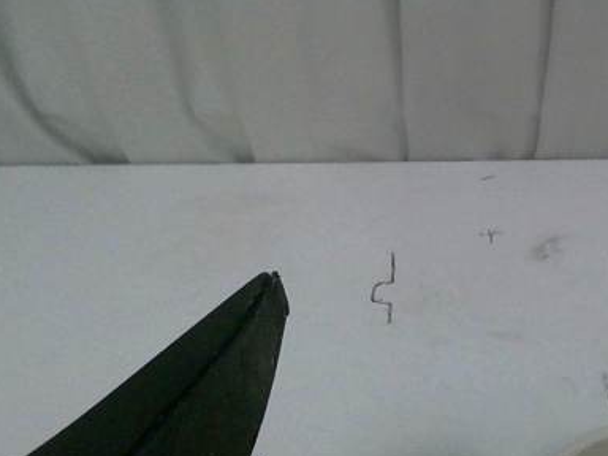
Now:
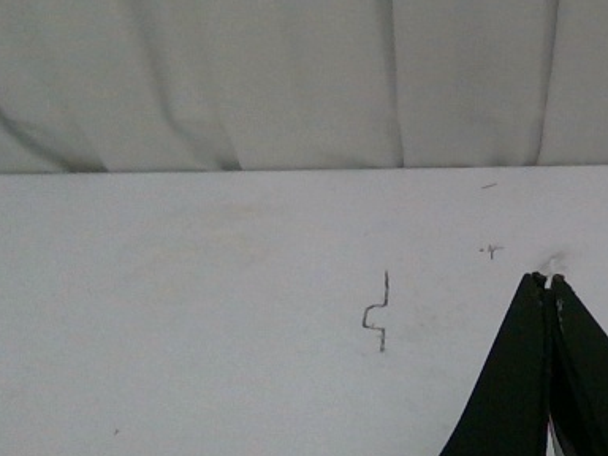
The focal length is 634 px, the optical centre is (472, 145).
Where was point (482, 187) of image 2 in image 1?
[482, 178]
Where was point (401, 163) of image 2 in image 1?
[406, 157]
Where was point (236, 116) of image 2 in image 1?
[252, 110]
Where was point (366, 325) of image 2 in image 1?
[374, 300]
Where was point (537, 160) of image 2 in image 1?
[534, 154]
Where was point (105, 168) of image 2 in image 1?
[127, 160]
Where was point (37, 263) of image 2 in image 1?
[67, 245]
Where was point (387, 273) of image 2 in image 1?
[393, 254]
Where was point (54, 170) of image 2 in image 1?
[80, 161]
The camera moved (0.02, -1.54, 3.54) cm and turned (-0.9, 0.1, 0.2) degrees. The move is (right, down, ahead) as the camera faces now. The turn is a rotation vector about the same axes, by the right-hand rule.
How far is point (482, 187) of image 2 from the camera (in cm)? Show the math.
In image 1: (482, 178)
Lens distortion: small
Corrected for the turn = (482, 178) rotated by (0.9, -0.1, -0.2) degrees = (481, 168)
Disparity in y = 168 - 187 = -19 px
Pixels from centre = 168 - 145 = 23 px
Depth = (focal length · move down - pixels from centre · move ahead) / disparity = (634 · (-1.54) - 23 · 3.54) / (-19) = (-976.36 - 81.42) / (-19) = -1057.78 / (-19) = 55.7 cm
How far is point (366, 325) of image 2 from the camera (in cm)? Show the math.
In image 1: (374, 300)
Lens distortion: small
Corrected for the turn = (374, 300) rotated by (0.9, -0.1, -0.2) degrees = (374, 290)
Disparity in y = 290 - 325 = -35 px
Pixels from centre = 290 - 145 = 145 px
Depth = (focal length · move down - pixels from centre · move ahead) / disparity = (634 · (-1.54) - 145 · 3.54) / (-35) = (-976.36 - 513.3) / (-35) = -1489.66 / (-35) = 42.6 cm
